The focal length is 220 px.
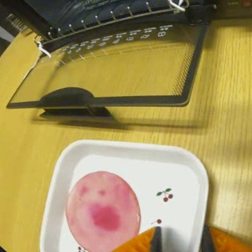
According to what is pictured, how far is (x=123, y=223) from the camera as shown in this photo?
169 millimetres

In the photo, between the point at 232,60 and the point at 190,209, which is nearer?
the point at 190,209

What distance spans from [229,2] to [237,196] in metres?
0.212

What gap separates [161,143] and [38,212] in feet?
0.578

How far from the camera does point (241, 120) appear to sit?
0.162 m

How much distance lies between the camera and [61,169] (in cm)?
21.3

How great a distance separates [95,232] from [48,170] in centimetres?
10.7

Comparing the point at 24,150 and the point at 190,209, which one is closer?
the point at 190,209

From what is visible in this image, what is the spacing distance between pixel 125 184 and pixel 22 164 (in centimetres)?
17.5

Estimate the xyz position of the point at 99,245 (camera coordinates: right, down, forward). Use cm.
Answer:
(-3.0, 11.7, 17.0)

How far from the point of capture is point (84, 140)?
0.215m

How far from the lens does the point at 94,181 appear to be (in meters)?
0.201

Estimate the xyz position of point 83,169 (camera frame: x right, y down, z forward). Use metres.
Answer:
(-0.044, 0.048, 0.217)

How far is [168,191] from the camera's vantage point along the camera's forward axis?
0.544 feet

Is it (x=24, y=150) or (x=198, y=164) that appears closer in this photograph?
(x=198, y=164)

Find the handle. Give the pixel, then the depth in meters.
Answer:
[68, 98], 0.212 meters

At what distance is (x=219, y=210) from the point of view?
0.466 feet

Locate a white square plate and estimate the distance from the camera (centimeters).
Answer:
(178,169), 16.9 centimeters

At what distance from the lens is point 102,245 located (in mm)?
169
